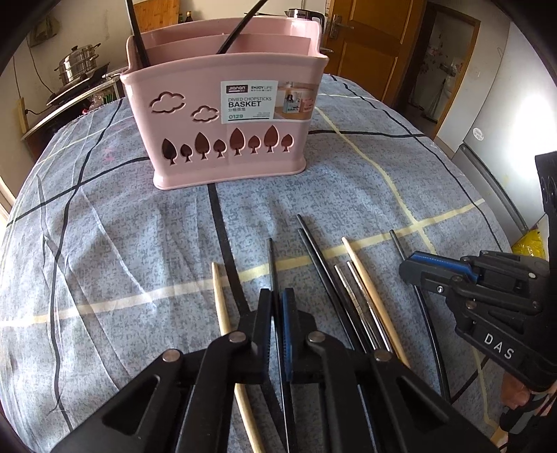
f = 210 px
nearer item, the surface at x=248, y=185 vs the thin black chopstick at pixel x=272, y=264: the thin black chopstick at pixel x=272, y=264
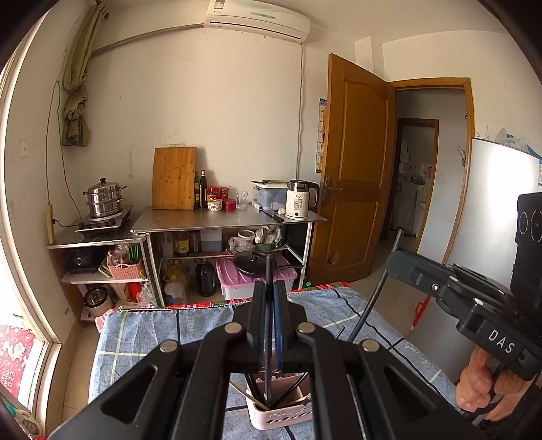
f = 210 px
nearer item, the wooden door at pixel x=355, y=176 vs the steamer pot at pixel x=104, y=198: the steamer pot
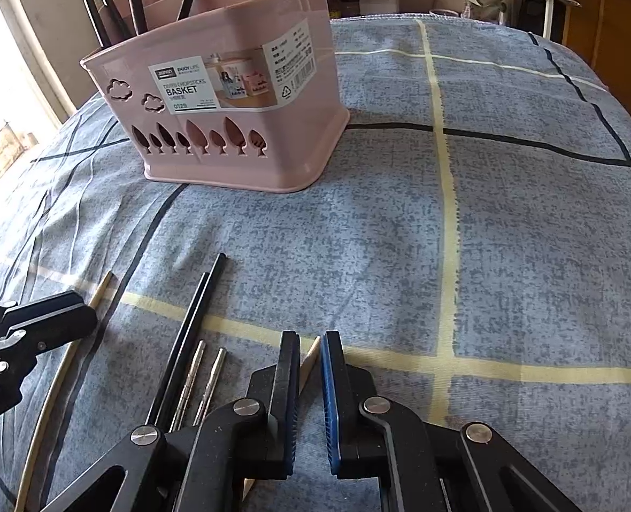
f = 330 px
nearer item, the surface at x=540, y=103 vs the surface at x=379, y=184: the surface at x=379, y=184
